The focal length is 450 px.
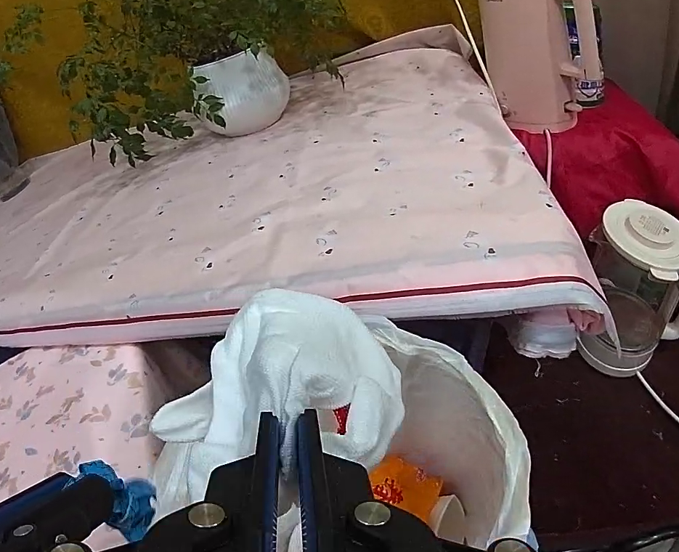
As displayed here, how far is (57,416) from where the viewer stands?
0.35 meters

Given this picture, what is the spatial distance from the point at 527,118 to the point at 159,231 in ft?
1.78

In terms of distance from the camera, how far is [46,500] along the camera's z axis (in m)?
0.11

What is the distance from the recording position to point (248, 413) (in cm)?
12.8

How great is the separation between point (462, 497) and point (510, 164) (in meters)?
0.33

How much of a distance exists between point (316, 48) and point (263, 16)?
34.3cm

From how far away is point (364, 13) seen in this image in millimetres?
756

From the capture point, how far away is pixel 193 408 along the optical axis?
138mm

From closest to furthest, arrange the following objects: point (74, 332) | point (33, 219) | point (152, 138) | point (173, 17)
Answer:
point (74, 332) < point (173, 17) < point (33, 219) < point (152, 138)

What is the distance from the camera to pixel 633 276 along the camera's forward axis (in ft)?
1.68

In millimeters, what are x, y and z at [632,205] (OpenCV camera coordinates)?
(396, -102, 508)

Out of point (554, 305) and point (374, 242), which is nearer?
point (554, 305)

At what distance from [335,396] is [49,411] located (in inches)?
14.66

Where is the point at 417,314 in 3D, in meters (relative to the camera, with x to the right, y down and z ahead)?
(0.060, 0.029, 0.339)

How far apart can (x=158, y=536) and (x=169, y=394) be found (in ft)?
1.25

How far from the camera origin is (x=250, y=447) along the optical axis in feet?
0.41

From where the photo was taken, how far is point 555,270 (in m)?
0.32

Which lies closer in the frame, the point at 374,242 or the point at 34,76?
the point at 374,242

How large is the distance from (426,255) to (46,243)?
0.57 m

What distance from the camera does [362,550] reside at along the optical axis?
7.0 centimetres

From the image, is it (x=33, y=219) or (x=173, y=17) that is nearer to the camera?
(x=173, y=17)

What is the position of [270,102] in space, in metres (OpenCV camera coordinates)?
(-0.103, -0.275, 0.668)

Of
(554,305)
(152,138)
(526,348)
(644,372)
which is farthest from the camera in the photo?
(152,138)
